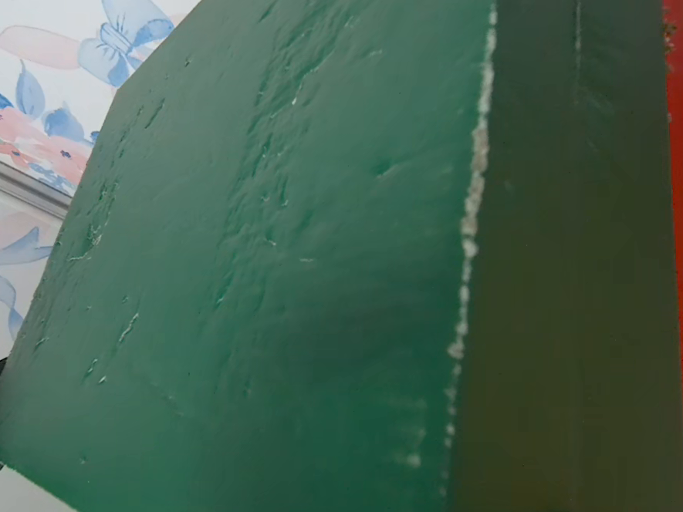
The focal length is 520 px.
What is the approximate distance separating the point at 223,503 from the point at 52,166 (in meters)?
0.712

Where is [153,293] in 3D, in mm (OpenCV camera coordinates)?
(-72, 13, 197)

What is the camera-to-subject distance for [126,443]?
167 mm

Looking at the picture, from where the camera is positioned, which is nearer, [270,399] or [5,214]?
[270,399]

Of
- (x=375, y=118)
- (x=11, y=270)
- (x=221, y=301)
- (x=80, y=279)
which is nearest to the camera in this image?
(x=375, y=118)

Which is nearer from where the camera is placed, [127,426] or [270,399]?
[270,399]

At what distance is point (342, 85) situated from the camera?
0.151 metres

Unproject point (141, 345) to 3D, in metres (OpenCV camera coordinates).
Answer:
(-0.073, 0.030, 0.187)

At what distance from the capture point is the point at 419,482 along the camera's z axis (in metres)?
0.090

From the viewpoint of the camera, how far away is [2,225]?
742 mm

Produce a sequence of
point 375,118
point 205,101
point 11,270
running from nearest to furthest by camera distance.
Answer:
point 375,118
point 205,101
point 11,270

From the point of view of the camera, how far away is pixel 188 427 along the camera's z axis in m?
0.145

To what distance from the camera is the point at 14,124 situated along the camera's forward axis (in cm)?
63.0

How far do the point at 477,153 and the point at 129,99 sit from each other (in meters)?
0.297

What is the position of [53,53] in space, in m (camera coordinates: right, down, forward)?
(-0.283, -0.185, 0.502)

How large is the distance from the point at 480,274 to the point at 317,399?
44mm

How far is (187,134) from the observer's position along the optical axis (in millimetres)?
243

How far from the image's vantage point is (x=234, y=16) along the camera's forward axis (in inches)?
10.06

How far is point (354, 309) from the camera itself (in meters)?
0.115

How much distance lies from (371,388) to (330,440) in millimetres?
14

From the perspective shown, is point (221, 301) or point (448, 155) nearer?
point (448, 155)

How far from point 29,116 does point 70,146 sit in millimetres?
58

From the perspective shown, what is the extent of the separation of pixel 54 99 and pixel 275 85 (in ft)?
1.616
